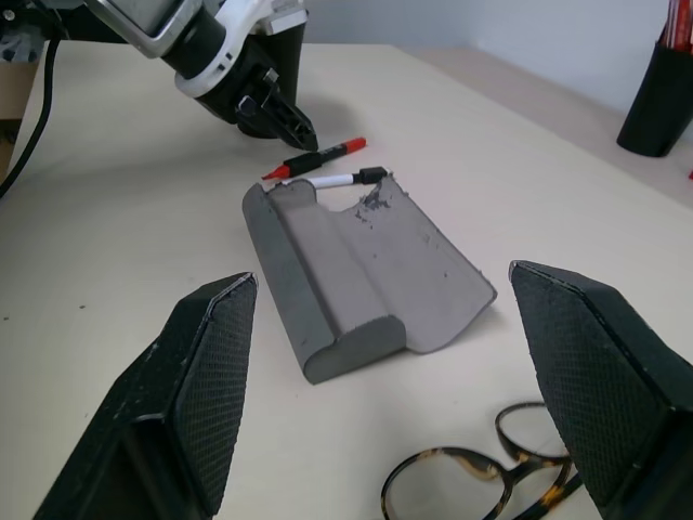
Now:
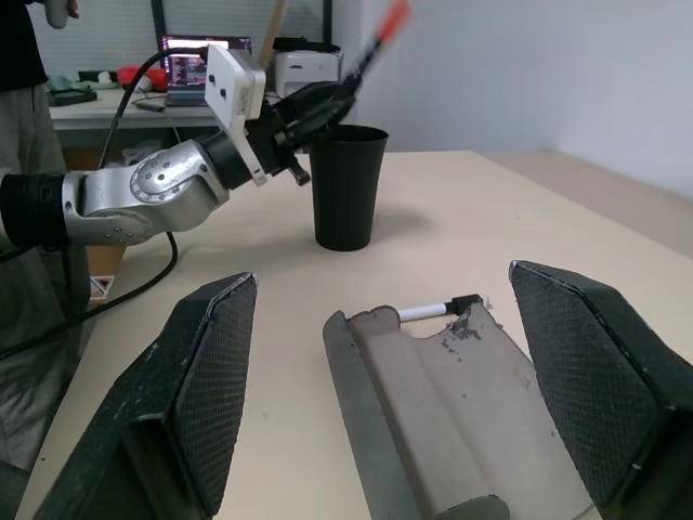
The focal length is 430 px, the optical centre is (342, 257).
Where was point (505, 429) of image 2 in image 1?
[407, 277]
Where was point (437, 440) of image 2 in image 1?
[349, 287]
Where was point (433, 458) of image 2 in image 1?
[345, 300]
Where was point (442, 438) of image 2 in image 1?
[353, 285]
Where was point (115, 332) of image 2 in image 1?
[23, 213]
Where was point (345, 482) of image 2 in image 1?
[268, 325]
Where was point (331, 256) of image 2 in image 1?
[250, 141]
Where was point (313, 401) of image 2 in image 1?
[236, 265]
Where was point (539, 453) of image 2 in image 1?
[434, 292]
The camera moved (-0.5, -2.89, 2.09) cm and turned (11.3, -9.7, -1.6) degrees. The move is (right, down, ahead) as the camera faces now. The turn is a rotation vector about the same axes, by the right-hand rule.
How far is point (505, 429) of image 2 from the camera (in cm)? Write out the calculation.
Same point in image 1: (407, 277)
Lens distortion: small
Without the rotation = (407, 277) rotated by (-11.3, 9.7, 1.6) degrees = (486, 370)
Parallax in y = 370 − 429 = -59 px
Pixels from centre = 370 − 257 = 113 px
Depth = (focal length × move down − pixels from centre × move ahead) / parallax = (430 × (-2.89) − 113 × 2.09) / (-59) = (-1242.7 − 236.17) / (-59) = -1478.87 / (-59) = 25.1 cm
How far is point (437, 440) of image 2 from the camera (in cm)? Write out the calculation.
Same point in image 1: (349, 287)
Lens distortion: small
Without the rotation = (349, 287) rotated by (-11.3, 9.7, 1.6) degrees = (422, 377)
Parallax in y = 377 − 440 = -63 px
Pixels from centre = 377 − 257 = 120 px
Depth = (focal length × move down − pixels from centre × move ahead) / parallax = (430 × (-2.89) − 120 × 2.09) / (-63) = (-1242.7 − 250.8) / (-63) = -1493.5 / (-63) = 23.7 cm
